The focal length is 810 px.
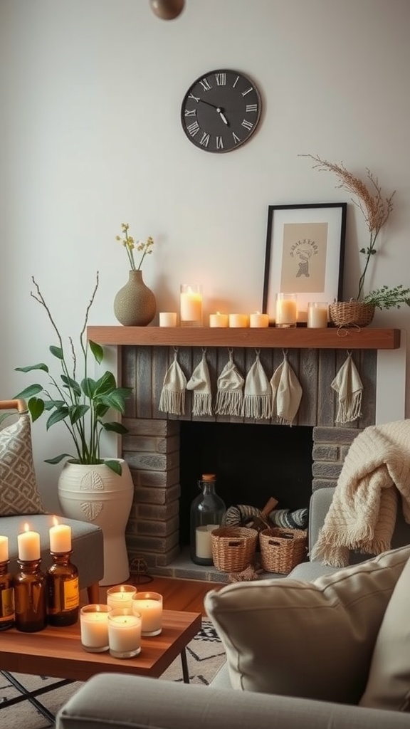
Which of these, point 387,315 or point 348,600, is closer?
point 348,600

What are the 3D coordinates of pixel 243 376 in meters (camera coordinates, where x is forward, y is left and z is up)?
(3.63, -0.17, -0.06)

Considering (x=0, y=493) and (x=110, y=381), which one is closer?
(x=0, y=493)

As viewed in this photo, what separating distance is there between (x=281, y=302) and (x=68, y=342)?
110 centimetres

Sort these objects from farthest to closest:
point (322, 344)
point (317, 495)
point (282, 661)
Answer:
point (322, 344) > point (317, 495) > point (282, 661)

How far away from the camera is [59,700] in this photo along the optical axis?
2418mm

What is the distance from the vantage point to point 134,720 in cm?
104

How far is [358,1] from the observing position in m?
3.45

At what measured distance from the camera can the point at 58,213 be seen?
3.90 metres

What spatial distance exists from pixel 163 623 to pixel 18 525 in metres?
0.93

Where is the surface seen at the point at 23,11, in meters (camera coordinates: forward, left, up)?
(3.90, 0.87, 1.70)

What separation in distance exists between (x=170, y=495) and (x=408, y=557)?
2.53 m

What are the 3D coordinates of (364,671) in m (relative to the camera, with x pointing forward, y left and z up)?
(1.18, -0.23, -0.45)

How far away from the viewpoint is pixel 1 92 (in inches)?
156

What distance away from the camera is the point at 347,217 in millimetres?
3494

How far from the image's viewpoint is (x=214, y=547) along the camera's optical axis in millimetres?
3621

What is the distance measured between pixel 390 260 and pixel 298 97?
2.70ft

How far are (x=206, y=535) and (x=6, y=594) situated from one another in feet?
5.69

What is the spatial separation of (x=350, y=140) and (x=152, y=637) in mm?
2340

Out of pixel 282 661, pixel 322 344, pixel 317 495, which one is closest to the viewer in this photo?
pixel 282 661

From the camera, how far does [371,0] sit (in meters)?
3.43

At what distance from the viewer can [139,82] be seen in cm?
377

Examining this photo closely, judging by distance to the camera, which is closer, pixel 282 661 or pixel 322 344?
pixel 282 661
